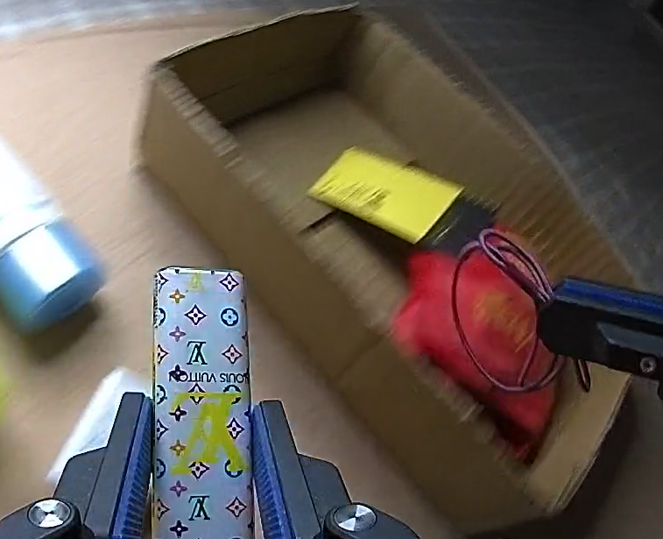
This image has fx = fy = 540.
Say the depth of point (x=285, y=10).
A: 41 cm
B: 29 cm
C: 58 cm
A
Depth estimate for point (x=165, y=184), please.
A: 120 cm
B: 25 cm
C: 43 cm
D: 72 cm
B
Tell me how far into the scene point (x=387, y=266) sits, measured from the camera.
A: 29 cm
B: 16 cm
A
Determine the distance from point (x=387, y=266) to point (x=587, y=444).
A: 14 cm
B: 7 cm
A
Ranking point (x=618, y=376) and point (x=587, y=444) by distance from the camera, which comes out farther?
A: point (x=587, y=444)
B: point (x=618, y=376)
B
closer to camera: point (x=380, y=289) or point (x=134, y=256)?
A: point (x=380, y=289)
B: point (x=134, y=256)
B
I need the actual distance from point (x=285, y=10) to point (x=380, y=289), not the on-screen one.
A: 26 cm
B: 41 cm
A
